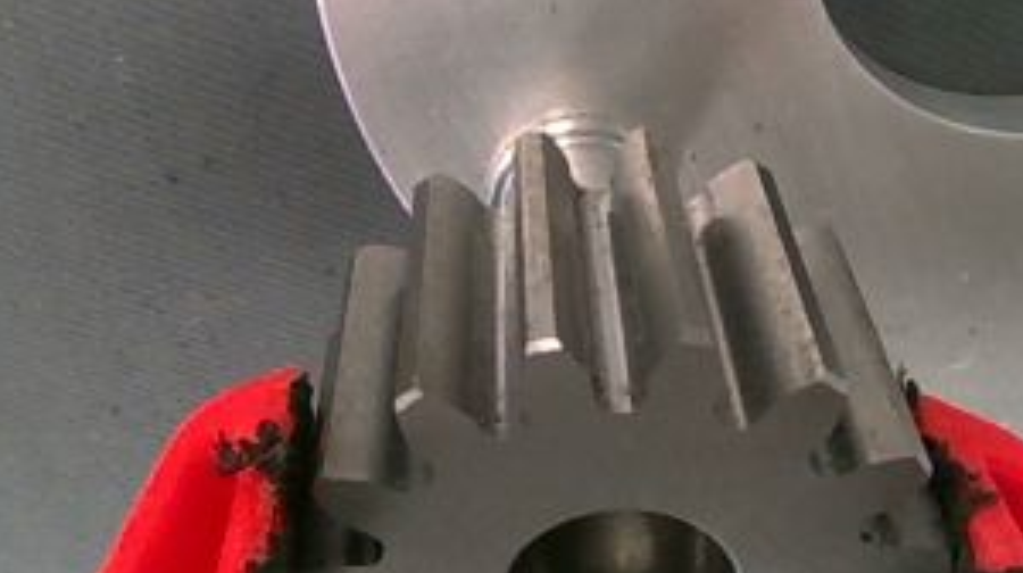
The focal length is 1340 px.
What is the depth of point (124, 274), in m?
0.142
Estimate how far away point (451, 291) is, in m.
0.087
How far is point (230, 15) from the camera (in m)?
0.127
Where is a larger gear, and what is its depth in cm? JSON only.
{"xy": [622, 486], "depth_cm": 8.0}
